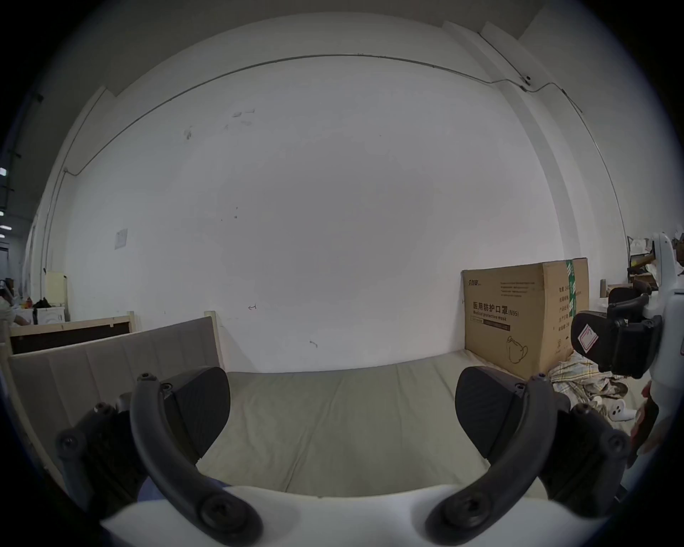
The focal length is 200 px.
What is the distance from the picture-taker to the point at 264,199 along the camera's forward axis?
1.090 meters

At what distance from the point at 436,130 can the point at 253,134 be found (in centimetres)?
131.6

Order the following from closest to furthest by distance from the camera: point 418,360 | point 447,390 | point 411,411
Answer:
point 411,411 → point 447,390 → point 418,360

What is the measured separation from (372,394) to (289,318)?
579 millimetres

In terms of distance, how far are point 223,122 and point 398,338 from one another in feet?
6.580

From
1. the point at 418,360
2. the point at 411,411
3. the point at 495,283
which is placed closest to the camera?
the point at 411,411

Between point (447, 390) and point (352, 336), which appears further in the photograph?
point (352, 336)

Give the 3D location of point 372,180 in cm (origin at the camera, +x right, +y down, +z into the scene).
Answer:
(17.7, -55.7, 111.3)

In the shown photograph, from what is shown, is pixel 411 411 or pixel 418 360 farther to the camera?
pixel 418 360

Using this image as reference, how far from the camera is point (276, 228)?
42.71 inches

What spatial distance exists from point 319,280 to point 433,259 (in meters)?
0.667

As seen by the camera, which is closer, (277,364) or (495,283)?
(495,283)

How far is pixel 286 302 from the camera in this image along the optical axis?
1068 millimetres

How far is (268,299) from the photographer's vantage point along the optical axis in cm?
106.5

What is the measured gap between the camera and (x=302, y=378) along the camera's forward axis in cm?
96.7

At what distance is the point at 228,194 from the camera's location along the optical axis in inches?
42.69

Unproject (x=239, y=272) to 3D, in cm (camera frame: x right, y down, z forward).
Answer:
(-59.1, -1.1, 106.6)

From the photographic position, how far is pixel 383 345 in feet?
3.504

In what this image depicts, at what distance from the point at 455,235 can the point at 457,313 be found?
47.8 centimetres

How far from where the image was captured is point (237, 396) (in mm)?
734

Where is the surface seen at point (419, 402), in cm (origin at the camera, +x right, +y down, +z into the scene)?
(29.1, 48.4, 63.2)

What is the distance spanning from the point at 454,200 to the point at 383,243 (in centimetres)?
57.3

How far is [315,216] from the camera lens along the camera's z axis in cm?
109.5
